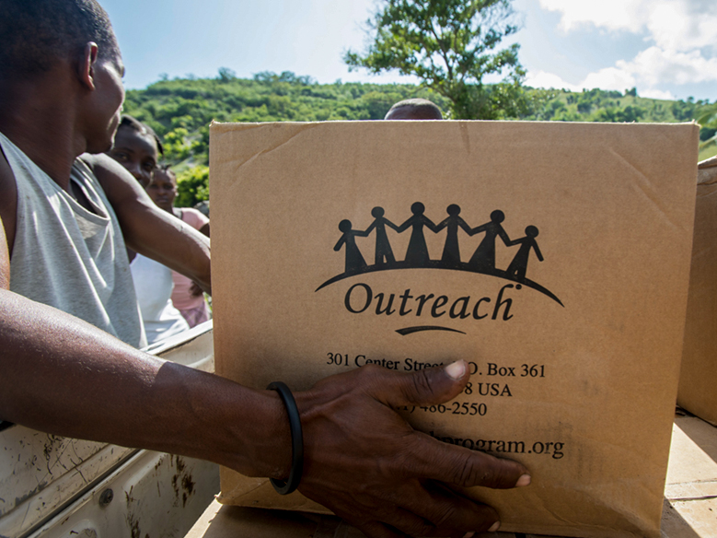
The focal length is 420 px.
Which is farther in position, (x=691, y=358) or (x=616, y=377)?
(x=691, y=358)

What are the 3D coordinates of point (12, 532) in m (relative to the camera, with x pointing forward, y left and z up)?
(0.66, 0.50, -0.38)

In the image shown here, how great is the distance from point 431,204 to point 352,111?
49.1 metres

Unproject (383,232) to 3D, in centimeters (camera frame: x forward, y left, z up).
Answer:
(70, -4, 6)

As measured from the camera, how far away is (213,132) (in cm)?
74

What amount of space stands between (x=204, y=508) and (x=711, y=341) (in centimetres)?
143

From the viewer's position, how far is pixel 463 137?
66 centimetres

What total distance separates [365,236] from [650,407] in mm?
550

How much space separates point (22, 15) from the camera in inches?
41.8

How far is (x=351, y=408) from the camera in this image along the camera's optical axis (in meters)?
0.66

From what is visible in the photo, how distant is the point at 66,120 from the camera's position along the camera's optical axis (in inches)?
45.6

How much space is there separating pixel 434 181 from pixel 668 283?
0.41 meters

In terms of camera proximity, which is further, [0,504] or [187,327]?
[187,327]

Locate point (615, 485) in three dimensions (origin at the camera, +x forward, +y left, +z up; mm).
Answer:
(684, -439, -369)

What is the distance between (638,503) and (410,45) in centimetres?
1520

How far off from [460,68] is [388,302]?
14.7m

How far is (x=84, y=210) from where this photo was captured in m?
1.20

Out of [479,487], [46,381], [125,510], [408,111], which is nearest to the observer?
[46,381]

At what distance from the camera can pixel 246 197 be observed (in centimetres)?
74

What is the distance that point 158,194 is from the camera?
10.8 feet

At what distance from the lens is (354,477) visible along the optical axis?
2.23 ft

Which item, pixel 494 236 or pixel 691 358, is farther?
pixel 691 358

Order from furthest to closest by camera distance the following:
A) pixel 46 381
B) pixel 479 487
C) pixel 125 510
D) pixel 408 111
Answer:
pixel 408 111 > pixel 125 510 > pixel 479 487 > pixel 46 381
